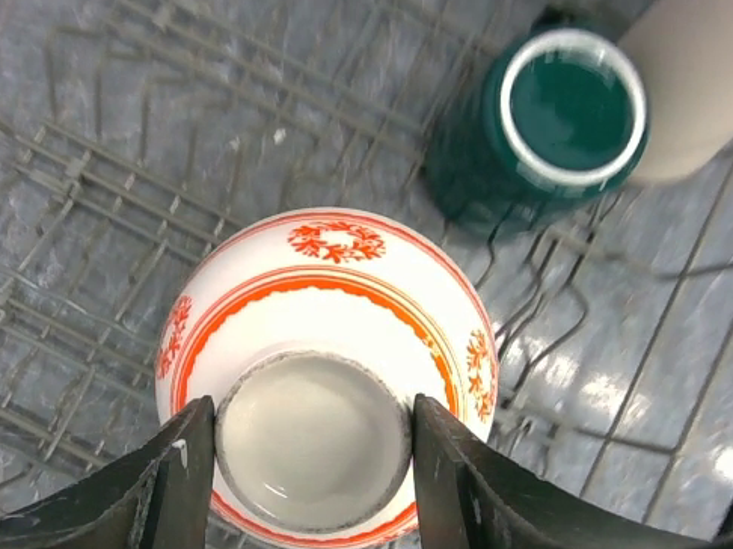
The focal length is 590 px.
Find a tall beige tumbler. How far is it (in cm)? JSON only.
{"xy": [711, 49], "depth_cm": 25.6}
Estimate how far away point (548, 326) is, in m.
0.358
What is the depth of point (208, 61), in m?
0.353
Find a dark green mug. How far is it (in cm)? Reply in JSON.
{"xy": [536, 141], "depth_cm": 26.3}
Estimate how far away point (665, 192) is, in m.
0.367
